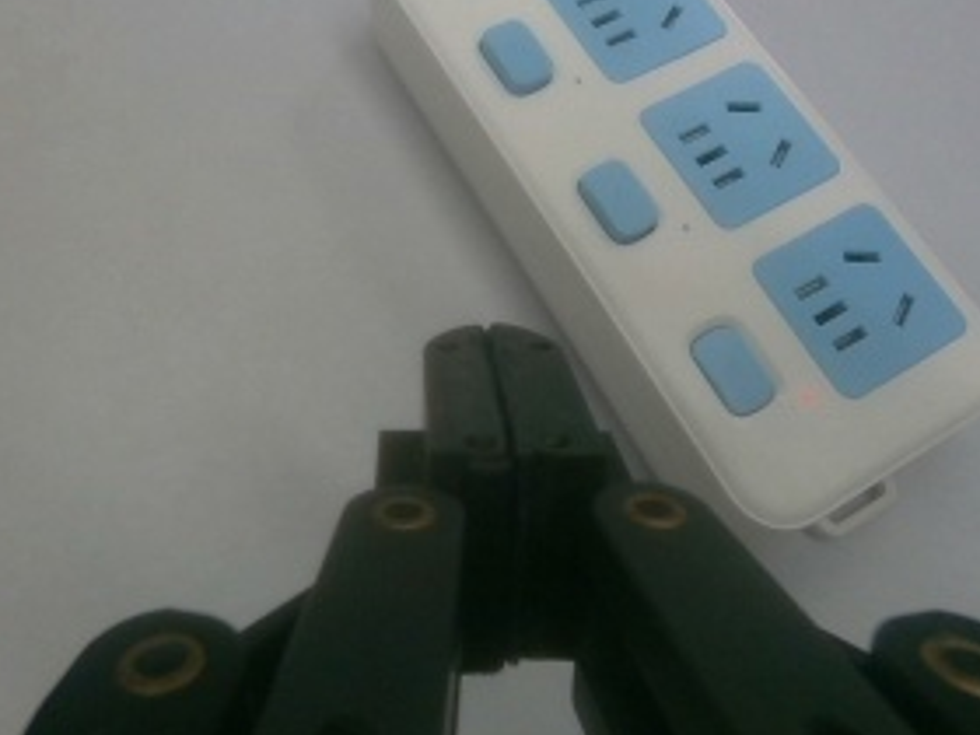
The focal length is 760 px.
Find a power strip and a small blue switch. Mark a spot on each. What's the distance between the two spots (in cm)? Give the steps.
Power strip: pixel (789, 344), depth ≈ 15.1 cm
Small blue switch: pixel (519, 64), depth ≈ 16.7 cm
Difference in the image plane ≈ 8.0 cm
Depth difference = 16.7 - 15.1 = 1.6 cm
Total distance = √(difference in the image plane² + depth difference²) = √(8.0² + 1.6²) = 8.2 cm
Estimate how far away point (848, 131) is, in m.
0.202
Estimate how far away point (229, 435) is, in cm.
17.1
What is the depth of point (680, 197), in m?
0.160
